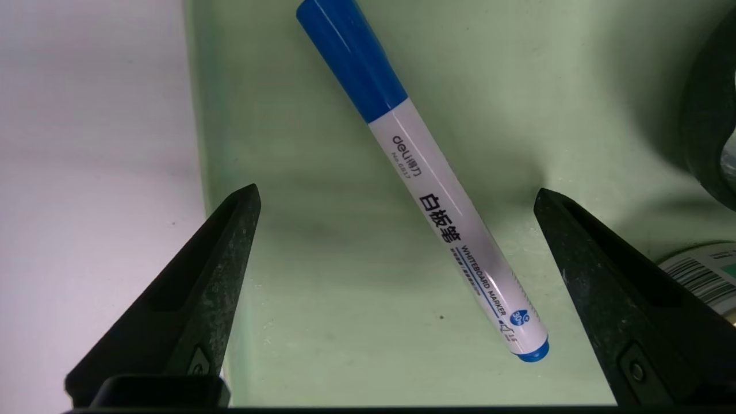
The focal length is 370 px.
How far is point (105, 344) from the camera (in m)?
0.066
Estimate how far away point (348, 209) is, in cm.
13.9
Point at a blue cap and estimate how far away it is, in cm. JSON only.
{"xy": [333, 22], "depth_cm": 10.4}
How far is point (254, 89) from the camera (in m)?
0.127
